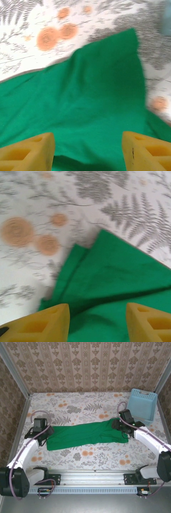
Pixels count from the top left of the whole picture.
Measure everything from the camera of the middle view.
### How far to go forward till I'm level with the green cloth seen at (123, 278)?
10.2 centimetres more.

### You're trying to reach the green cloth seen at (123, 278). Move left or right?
Looks like right.

